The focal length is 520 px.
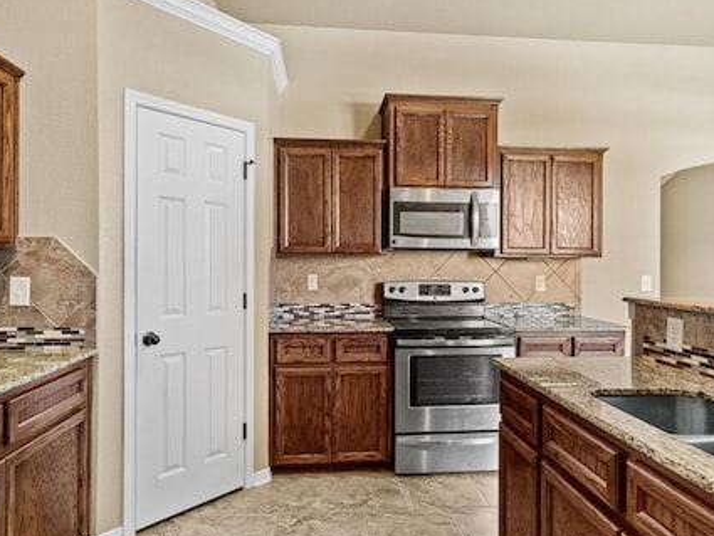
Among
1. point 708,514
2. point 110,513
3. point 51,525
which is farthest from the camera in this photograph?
point 110,513

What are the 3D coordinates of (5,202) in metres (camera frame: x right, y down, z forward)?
(-1.54, -0.29, 2.25)

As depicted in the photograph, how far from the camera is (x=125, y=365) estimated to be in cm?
245

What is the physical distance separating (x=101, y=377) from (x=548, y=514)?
6.42 feet

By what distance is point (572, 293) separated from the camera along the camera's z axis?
163 inches

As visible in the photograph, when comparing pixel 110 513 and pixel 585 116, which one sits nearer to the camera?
pixel 110 513

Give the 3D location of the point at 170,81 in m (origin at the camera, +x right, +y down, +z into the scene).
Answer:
(-0.95, -0.95, 2.62)

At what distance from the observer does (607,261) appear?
420 centimetres

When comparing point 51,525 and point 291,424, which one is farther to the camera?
point 291,424

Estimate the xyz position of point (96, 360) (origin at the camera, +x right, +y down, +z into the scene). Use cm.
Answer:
(-120, 43, 237)

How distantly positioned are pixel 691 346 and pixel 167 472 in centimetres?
241

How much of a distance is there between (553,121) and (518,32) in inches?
29.3

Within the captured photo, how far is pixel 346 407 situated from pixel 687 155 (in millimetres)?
3474

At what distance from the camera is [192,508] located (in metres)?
2.73

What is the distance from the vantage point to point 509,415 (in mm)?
1944

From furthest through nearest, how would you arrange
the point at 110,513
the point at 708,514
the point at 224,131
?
the point at 224,131 → the point at 110,513 → the point at 708,514

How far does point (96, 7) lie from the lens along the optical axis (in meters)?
2.36

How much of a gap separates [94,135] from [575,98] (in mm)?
3560

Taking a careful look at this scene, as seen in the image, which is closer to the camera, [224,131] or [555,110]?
[224,131]

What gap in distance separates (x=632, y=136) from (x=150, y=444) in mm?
4155

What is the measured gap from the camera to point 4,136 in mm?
2239

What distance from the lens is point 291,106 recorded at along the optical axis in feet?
12.9

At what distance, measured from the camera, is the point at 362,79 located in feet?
13.1
